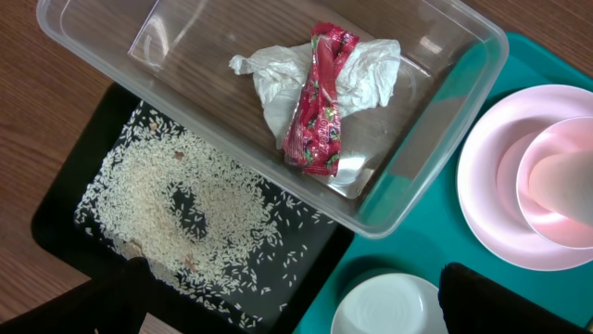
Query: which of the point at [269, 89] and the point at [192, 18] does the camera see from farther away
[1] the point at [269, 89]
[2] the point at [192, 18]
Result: [2]
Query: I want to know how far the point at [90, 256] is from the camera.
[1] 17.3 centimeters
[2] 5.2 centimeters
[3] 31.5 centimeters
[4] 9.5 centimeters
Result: [3]
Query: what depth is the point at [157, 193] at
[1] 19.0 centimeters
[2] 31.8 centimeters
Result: [2]
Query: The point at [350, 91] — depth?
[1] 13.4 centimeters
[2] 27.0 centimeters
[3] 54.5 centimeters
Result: [2]
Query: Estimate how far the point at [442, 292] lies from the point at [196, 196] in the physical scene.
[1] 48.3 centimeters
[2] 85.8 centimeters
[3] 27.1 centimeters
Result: [3]
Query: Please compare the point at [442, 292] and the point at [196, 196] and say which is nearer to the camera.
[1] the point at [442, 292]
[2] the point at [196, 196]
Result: [1]
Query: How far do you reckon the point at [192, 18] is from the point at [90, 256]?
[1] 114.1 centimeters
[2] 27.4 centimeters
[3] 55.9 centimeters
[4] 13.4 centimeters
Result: [2]
